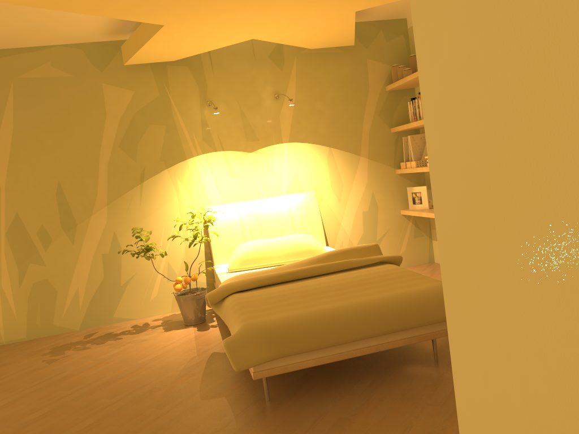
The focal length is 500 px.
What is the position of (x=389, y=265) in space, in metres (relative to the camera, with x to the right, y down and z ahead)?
(0.63, 0.30, 3.16)

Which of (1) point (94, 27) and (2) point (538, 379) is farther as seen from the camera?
(1) point (94, 27)

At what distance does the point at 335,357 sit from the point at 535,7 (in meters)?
2.05

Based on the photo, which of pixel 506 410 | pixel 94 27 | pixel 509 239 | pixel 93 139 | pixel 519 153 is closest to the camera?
pixel 519 153

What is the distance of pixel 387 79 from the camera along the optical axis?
4.81 meters

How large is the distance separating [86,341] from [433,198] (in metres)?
3.76

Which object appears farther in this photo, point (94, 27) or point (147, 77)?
point (147, 77)

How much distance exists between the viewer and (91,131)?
425 centimetres

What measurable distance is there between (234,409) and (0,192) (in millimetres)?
2939

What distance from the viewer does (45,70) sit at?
4141mm

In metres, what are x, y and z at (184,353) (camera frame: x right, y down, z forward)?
(-0.70, 0.91, 3.33)

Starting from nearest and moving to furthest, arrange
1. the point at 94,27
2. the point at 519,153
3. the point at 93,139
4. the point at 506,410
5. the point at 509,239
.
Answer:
the point at 519,153 < the point at 509,239 < the point at 506,410 < the point at 94,27 < the point at 93,139

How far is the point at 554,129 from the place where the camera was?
0.54 meters

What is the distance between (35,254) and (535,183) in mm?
4365

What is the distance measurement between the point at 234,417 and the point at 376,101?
3380 mm

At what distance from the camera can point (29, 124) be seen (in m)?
4.14

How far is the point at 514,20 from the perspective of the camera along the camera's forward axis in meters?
0.57

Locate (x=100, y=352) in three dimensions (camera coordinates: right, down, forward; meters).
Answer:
(-1.36, 0.98, 3.61)

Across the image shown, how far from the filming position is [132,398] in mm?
2714

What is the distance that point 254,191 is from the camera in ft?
15.0

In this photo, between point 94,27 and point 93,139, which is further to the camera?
point 93,139

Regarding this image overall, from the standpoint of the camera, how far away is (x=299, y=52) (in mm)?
4606

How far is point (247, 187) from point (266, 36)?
52.9 inches
